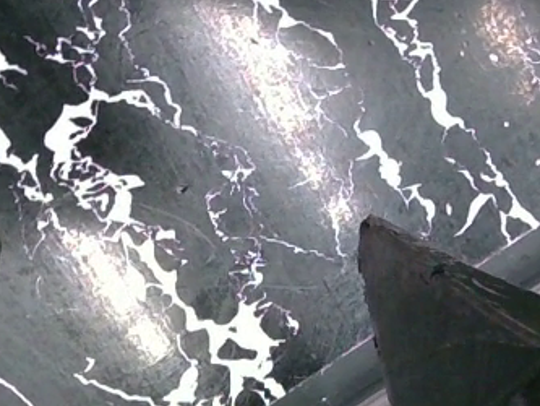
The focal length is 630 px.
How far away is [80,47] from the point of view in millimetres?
225

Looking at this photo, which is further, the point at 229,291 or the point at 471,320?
the point at 229,291

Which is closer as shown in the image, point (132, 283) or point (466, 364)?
point (466, 364)

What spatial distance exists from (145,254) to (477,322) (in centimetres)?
17.6

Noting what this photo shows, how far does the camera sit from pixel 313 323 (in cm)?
28.6

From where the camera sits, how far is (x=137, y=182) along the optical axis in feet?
0.805

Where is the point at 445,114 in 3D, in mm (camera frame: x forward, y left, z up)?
(279, -73, 38)

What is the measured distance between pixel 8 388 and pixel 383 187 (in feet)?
0.581

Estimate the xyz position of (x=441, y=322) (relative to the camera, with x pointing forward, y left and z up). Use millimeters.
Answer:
(110, -28, -19)

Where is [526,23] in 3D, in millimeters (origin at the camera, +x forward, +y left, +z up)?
(279, -108, 77)

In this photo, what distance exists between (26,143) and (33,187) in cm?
1.7

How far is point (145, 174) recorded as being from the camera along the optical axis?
0.246 metres

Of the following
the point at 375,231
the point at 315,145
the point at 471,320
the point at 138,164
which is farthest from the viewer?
the point at 315,145

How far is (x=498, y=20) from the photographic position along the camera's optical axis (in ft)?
0.901

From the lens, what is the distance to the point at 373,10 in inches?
10.10

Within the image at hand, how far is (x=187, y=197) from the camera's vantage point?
0.253 meters

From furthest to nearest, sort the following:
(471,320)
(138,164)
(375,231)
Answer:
(138,164) > (375,231) > (471,320)

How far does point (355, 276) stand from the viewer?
0.940ft

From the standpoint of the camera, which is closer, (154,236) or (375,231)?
(375,231)

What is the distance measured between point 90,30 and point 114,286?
0.102 metres

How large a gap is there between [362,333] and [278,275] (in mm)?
51

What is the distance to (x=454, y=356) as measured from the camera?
106 millimetres

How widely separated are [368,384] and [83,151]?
178 mm
